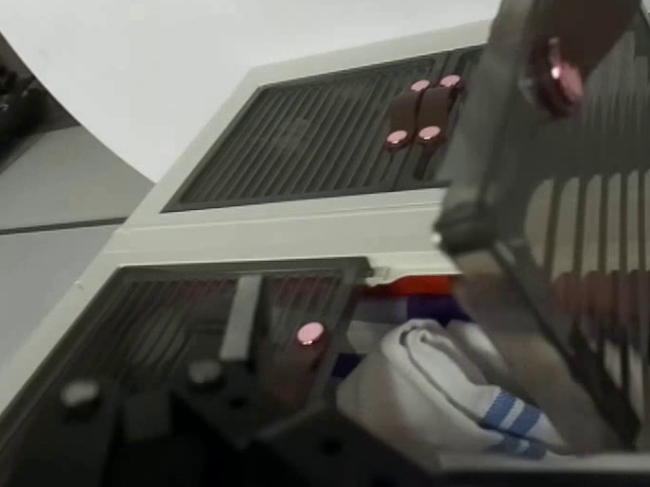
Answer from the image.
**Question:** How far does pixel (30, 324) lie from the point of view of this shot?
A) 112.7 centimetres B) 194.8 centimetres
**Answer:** A)

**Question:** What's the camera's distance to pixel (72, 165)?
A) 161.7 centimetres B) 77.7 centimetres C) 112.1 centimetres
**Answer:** A)

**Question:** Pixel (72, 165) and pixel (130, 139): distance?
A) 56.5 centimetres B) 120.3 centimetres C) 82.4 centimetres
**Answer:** C)

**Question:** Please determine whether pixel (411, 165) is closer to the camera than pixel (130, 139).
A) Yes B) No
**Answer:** A)

